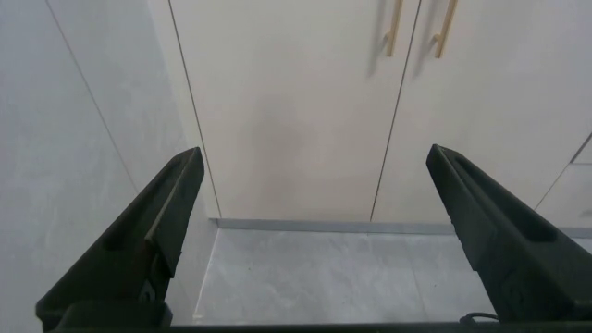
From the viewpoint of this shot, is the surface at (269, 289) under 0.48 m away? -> nope
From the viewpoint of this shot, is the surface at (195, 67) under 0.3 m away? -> nope
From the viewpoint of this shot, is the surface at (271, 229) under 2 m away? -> yep
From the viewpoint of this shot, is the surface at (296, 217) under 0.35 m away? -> nope
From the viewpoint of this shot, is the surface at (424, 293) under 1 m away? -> yep
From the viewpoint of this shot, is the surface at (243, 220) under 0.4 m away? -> nope
